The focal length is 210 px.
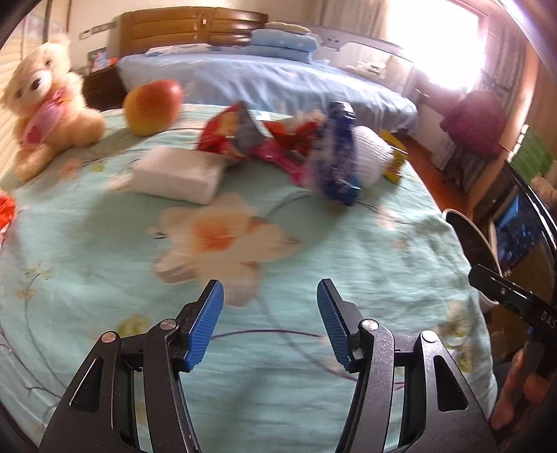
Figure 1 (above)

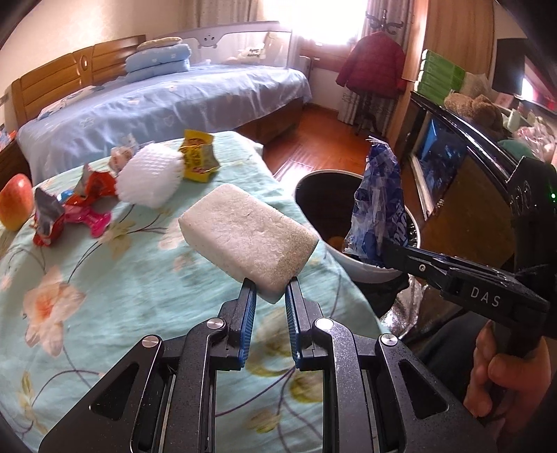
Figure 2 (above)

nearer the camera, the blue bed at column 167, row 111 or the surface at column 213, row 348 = The surface at column 213, row 348.
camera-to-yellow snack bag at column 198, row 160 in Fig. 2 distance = 244 mm.
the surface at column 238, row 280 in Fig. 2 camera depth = 122 mm.
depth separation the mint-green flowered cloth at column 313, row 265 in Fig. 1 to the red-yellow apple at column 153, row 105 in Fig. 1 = 60 mm.
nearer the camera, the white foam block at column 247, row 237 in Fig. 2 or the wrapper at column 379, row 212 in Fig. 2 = The white foam block.
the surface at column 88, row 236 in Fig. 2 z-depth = 185 mm.
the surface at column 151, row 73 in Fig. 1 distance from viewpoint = 498 mm.
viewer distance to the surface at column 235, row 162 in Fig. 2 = 296 mm.
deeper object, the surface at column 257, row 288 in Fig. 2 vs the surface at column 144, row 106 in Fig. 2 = The surface at column 144, row 106 in Fig. 2.
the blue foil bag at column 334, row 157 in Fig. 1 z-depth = 177 mm.
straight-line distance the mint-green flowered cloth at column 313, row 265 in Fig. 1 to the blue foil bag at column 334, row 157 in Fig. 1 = 96 mm.
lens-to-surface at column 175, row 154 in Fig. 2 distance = 221 mm.
